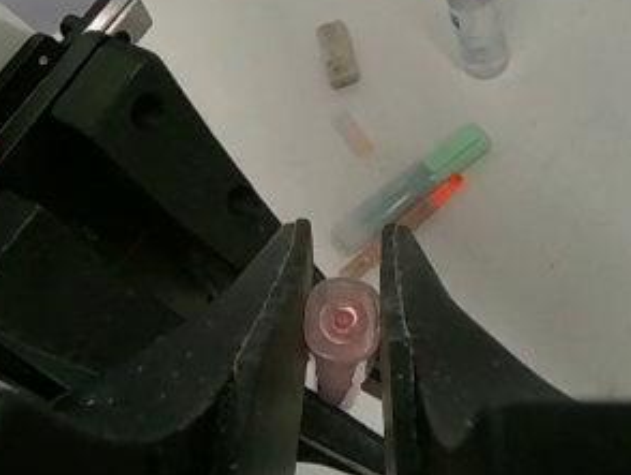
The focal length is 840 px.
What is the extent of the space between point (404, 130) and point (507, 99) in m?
0.070

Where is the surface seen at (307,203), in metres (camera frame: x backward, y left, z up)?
(-0.554, 0.004, 0.023)

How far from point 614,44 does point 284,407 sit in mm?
484

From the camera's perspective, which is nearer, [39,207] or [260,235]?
[39,207]

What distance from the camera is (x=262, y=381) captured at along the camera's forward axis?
0.291 ft

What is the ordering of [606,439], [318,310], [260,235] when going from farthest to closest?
[260,235] > [318,310] > [606,439]

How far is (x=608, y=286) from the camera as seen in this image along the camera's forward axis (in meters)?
0.470

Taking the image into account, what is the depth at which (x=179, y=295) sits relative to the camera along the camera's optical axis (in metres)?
0.191

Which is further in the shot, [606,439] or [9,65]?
[9,65]

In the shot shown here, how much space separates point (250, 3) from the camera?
0.637 metres

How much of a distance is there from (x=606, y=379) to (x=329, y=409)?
0.310 m

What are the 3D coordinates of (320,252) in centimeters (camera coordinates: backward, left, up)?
(-53.7, -0.4, -0.9)

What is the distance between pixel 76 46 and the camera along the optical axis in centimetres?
15.6

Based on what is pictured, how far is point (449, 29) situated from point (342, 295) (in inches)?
18.08

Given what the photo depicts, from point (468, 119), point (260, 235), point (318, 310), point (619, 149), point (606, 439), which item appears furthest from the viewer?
point (468, 119)

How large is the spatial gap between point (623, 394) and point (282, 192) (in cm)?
24.8

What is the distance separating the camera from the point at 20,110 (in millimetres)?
157

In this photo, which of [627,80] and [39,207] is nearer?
[39,207]

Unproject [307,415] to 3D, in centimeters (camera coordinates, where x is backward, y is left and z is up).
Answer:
(-18.5, 0.1, -3.8)

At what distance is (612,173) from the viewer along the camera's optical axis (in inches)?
19.45

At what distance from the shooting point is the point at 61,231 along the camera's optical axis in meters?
0.157

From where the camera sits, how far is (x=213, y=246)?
0.582 ft

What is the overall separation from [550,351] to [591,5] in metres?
0.238
